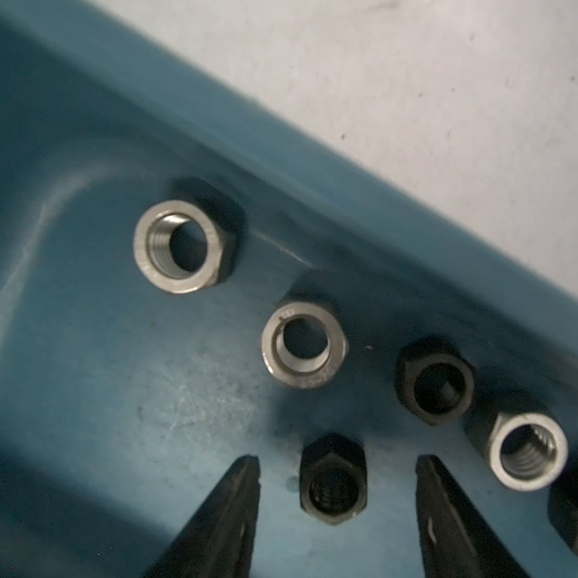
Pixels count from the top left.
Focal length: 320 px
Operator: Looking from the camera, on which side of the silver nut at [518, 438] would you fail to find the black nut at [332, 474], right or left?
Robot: right
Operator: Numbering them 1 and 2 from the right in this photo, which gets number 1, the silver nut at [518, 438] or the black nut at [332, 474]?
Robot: the silver nut
